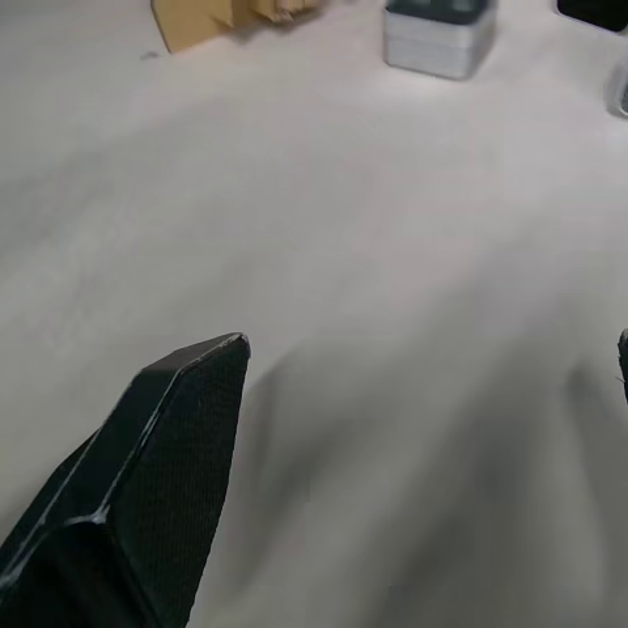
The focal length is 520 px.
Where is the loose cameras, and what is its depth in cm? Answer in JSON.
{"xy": [440, 34], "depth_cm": 21.5}
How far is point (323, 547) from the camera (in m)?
0.105
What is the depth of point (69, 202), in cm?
17.8
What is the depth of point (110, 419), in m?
0.066
